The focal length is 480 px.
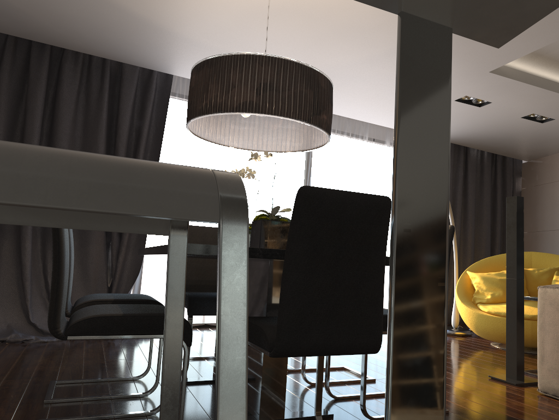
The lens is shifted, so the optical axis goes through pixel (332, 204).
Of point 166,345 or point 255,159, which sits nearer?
point 166,345

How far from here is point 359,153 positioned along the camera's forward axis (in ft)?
21.1

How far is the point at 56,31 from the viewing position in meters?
3.94

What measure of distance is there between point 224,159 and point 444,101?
5099 millimetres

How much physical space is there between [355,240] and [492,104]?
13.0 ft

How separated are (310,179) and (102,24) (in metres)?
2.93

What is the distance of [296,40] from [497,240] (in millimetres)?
4709

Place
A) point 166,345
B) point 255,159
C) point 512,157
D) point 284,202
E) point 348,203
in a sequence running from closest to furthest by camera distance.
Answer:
point 166,345, point 348,203, point 255,159, point 284,202, point 512,157

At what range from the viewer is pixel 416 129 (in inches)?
19.0

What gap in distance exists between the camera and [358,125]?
6438 mm

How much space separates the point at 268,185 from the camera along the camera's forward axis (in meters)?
5.63

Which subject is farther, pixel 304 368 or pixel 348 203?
pixel 304 368

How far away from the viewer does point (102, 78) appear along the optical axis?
15.1ft

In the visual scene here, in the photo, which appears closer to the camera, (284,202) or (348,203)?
(348,203)

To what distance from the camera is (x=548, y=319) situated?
287 centimetres

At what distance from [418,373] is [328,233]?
1.18 m

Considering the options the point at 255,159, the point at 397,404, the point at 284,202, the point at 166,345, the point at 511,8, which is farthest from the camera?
the point at 284,202

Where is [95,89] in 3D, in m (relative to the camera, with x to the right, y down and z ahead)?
(-2.26, -1.10, 4.58)

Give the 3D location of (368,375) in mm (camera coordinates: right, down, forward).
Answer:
(233, 1113, 3134)

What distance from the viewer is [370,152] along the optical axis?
652 cm

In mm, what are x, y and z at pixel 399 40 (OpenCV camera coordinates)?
(68, -167, 487)

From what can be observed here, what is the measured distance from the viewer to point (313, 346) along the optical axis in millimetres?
1599

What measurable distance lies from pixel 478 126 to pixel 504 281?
6.42ft
